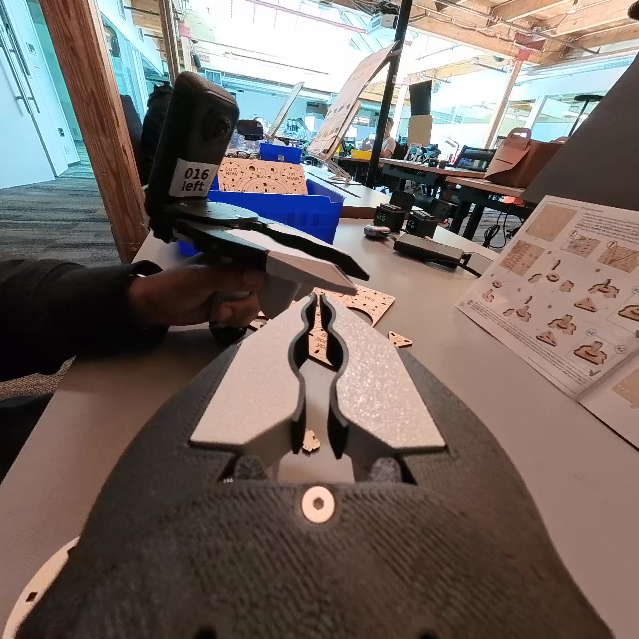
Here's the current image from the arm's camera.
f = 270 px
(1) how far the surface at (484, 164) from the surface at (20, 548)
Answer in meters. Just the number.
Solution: 3.650
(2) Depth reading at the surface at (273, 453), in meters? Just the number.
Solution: 0.070
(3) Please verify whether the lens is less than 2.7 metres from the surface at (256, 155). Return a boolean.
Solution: True
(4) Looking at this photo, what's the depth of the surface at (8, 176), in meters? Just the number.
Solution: 3.170
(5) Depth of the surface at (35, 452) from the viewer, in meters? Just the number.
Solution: 0.169
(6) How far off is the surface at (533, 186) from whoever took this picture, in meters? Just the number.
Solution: 0.355
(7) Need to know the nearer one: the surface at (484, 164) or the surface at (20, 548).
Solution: surface at (20, 548)
